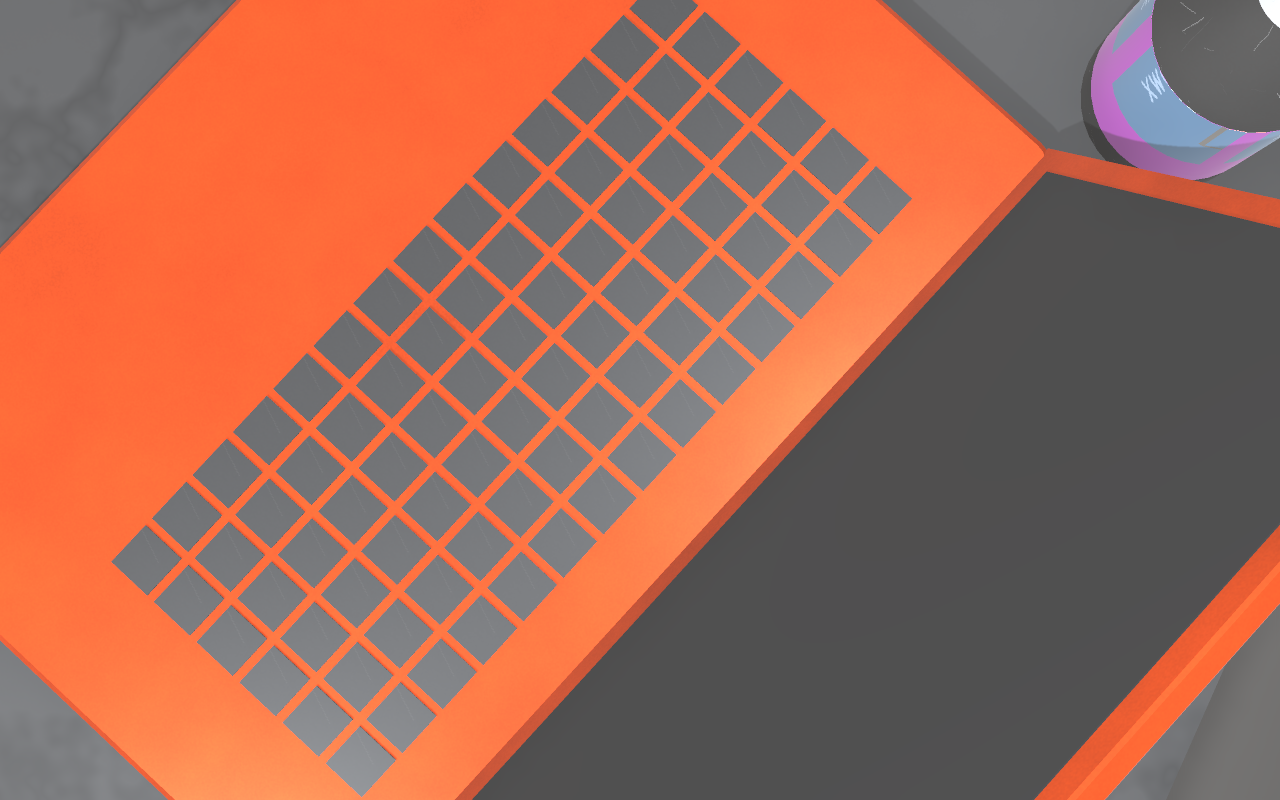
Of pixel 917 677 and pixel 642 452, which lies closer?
pixel 917 677

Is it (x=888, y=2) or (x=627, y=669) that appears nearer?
(x=627, y=669)

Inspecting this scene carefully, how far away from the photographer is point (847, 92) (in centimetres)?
62.2

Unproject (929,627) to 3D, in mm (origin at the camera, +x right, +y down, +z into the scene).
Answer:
(75, 59, 492)

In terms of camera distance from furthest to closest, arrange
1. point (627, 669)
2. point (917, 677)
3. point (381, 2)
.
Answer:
1. point (381, 2)
2. point (627, 669)
3. point (917, 677)

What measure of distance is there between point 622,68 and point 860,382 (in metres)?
0.130

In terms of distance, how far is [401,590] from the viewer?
0.610m

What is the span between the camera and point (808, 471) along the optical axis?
23.16 inches

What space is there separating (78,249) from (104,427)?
5.9 cm

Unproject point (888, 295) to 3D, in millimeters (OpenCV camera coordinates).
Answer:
(81, -34, 617)

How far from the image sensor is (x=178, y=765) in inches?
23.86

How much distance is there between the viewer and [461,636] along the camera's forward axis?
0.608 m

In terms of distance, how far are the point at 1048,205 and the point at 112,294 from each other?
0.994 feet

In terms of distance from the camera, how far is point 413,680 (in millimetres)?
607

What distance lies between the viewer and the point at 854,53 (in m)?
0.623

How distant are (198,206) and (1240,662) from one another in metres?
0.369

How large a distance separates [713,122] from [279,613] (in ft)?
0.699

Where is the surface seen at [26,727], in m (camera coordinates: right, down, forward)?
(-0.201, 0.107, 0.619)

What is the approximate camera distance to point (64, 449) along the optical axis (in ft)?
2.013

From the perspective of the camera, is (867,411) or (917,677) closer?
(917,677)

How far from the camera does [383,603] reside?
610 mm

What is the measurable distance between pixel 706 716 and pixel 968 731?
0.102 m

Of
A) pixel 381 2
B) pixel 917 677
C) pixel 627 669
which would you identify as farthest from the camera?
pixel 381 2
